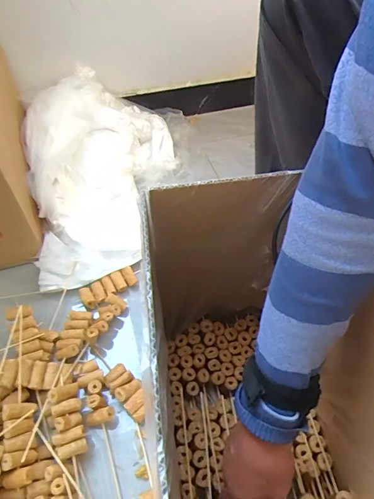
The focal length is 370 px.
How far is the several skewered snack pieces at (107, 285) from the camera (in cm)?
64.5
